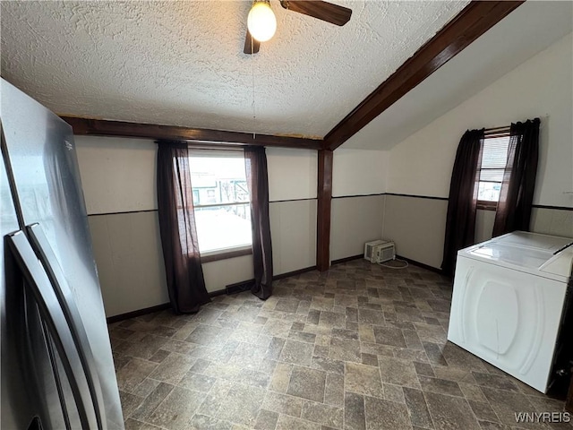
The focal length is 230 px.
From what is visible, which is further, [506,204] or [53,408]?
[506,204]

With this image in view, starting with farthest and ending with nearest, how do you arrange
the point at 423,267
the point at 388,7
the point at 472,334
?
1. the point at 423,267
2. the point at 472,334
3. the point at 388,7

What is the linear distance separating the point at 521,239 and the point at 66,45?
3.88 meters

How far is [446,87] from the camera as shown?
246 cm

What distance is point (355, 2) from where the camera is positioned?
1.32 meters

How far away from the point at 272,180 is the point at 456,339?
2.59 m

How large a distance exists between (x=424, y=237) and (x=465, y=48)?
8.51ft

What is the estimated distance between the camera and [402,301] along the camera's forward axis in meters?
2.75

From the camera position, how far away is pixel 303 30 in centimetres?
145

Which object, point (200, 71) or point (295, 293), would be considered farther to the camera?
point (295, 293)

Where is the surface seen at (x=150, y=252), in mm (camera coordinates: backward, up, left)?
(-2521, -414, 1513)

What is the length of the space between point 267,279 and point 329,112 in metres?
2.17

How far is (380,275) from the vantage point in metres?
3.47

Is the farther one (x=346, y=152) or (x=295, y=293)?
(x=346, y=152)

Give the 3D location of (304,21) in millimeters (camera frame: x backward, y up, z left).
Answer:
(-1389, 1191, -113)

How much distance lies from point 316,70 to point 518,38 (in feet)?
6.12

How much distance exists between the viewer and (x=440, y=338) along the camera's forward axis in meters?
2.13

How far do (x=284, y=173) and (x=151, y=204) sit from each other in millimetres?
1673

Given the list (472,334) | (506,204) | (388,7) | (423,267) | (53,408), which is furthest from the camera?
(423,267)

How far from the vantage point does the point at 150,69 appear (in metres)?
1.54

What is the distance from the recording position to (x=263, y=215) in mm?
2920

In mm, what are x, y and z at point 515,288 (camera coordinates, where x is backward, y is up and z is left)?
(-1659, -536, -1679)

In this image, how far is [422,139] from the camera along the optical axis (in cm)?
352
